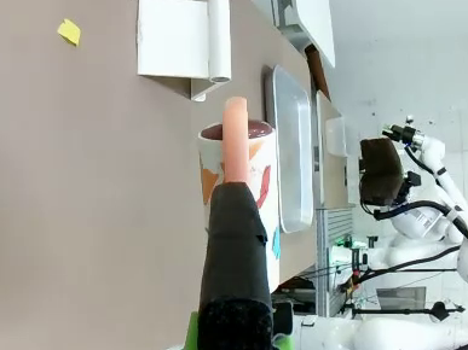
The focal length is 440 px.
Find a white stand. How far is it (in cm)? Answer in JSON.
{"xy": [183, 34], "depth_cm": 50.5}
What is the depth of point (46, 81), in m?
0.37
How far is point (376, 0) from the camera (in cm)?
307.5
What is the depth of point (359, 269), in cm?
212.6
